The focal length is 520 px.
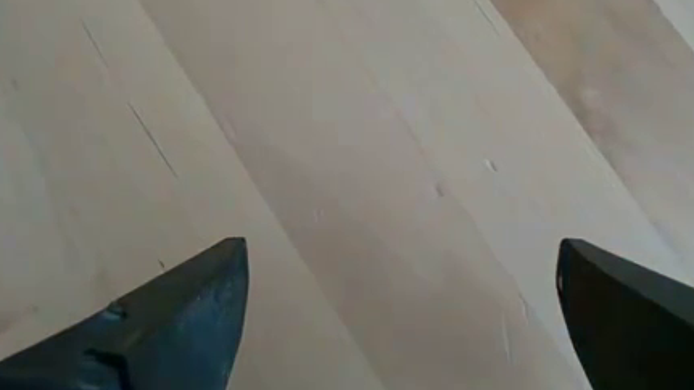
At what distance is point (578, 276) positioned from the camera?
0.103 metres

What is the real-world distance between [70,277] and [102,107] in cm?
5.0

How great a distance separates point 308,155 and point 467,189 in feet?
0.161

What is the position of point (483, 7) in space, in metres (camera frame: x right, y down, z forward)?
(0.044, -0.061, 0.165)

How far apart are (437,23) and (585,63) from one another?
0.049m

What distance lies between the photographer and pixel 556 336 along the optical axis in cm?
15.1

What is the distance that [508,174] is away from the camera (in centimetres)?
15.7

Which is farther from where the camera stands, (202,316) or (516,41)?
(516,41)

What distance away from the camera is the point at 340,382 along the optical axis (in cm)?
14.8

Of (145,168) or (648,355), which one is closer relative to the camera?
(648,355)

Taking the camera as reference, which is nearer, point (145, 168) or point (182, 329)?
point (182, 329)

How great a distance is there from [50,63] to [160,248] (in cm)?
6.6

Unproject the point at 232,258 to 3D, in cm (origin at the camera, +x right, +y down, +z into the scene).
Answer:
(-2.0, 1.1, 9.3)

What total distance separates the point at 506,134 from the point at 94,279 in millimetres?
128

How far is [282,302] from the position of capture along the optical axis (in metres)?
0.150

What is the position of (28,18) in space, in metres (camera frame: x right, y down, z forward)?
(-0.098, -0.054, 0.160)

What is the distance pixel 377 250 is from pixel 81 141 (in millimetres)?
93

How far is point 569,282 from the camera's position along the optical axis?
108 mm

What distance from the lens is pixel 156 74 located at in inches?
6.24

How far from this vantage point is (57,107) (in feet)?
0.513

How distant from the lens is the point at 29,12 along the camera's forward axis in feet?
0.525
